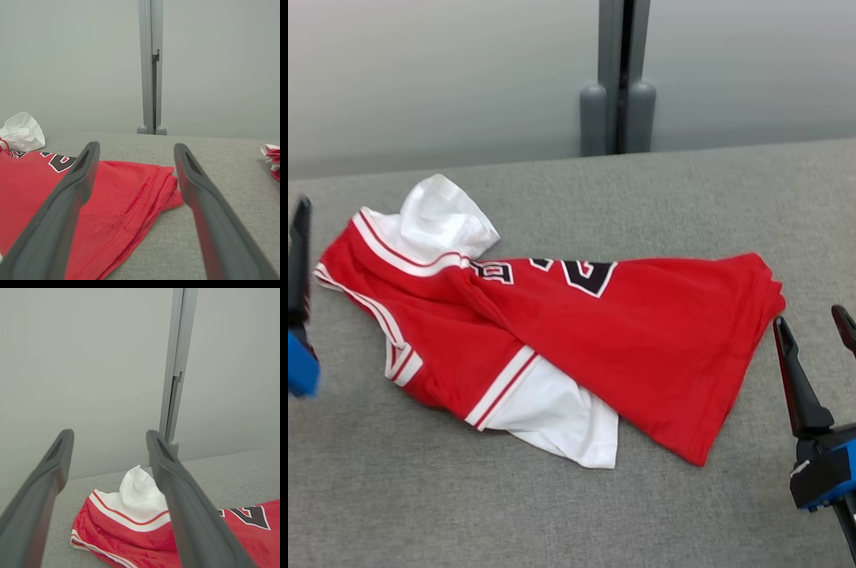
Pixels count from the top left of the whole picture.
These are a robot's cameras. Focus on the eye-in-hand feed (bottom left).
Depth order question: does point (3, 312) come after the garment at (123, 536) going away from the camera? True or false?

true

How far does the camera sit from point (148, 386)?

59.1 centimeters

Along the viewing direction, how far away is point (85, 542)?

25.8 centimeters

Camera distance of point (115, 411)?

59.9 centimeters

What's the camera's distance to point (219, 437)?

77.0 centimeters

